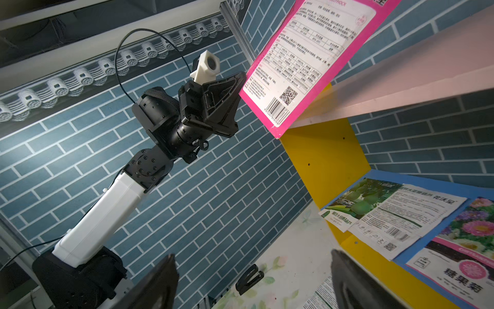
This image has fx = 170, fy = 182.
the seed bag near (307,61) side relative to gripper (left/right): right
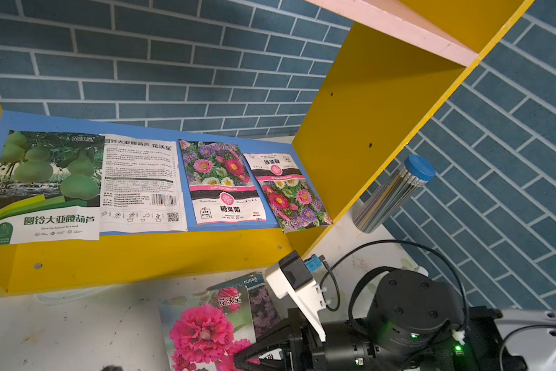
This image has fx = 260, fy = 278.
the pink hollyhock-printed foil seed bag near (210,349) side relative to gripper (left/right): left
